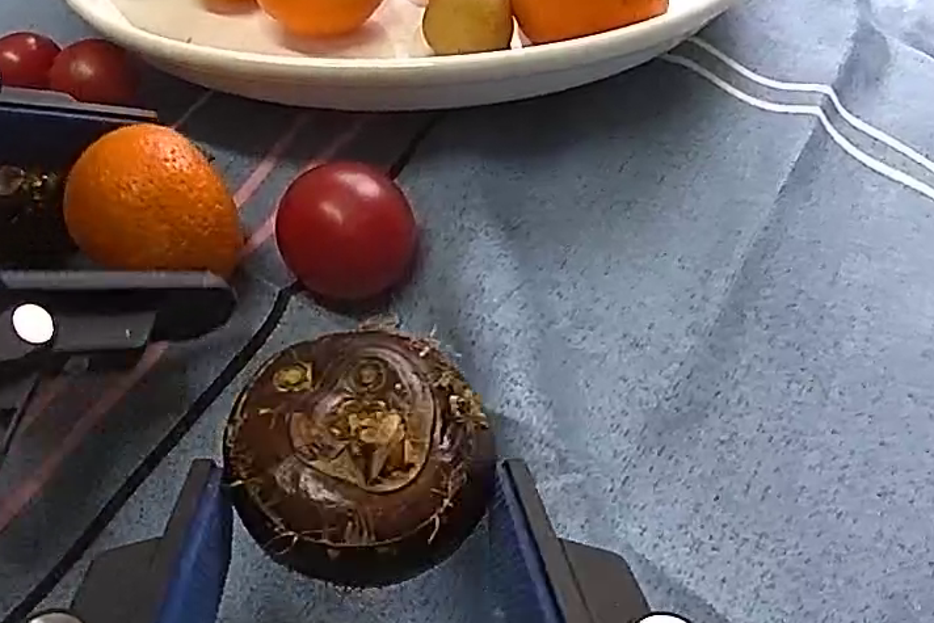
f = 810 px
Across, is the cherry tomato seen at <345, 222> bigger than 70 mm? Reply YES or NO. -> NO
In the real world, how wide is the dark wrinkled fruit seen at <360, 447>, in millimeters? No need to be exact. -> 39 mm
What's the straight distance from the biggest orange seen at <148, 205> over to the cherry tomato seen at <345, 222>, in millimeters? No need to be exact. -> 42 mm
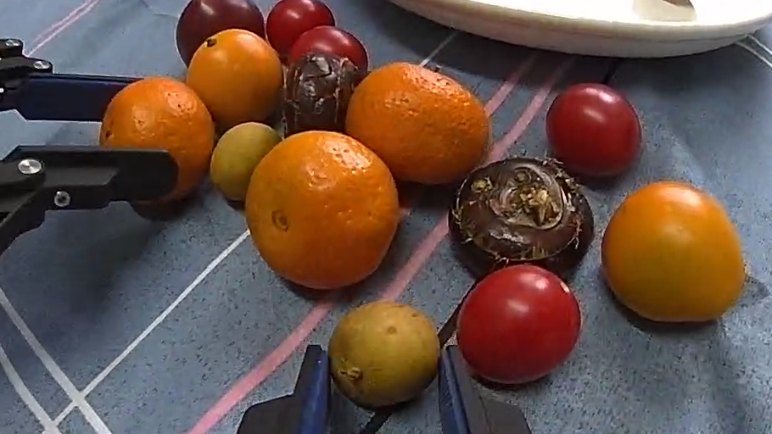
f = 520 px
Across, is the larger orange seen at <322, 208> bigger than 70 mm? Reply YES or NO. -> NO
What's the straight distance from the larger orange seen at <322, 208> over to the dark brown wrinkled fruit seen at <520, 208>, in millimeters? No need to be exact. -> 53 mm
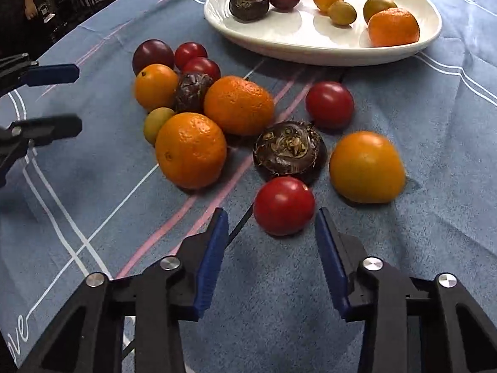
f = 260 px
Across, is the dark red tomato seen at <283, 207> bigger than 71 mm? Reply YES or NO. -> NO
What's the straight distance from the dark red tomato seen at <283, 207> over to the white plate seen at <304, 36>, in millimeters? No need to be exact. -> 178 mm
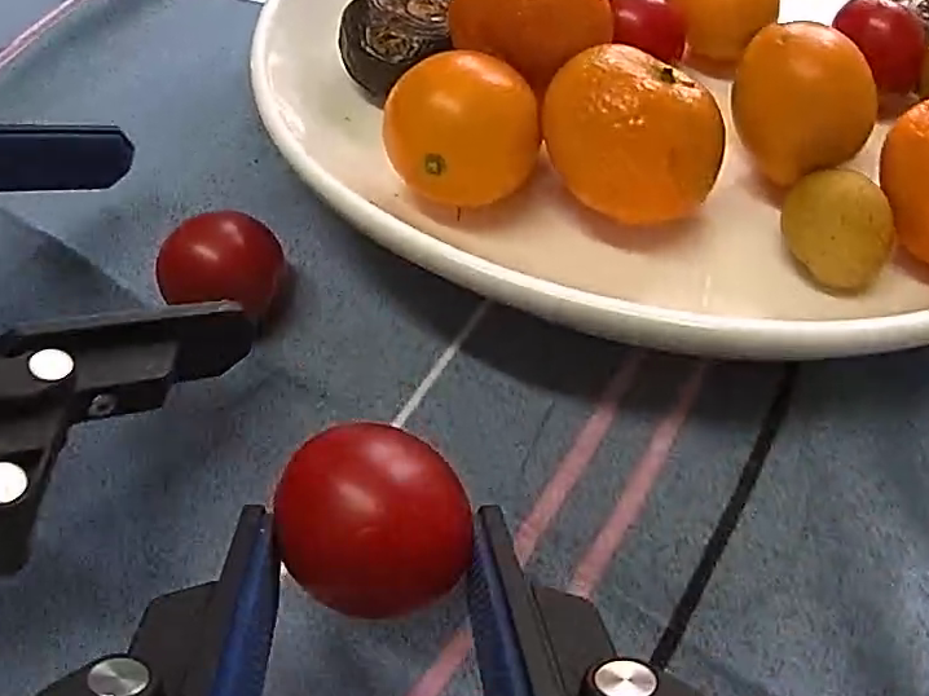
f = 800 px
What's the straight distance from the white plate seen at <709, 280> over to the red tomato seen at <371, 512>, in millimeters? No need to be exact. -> 103 mm
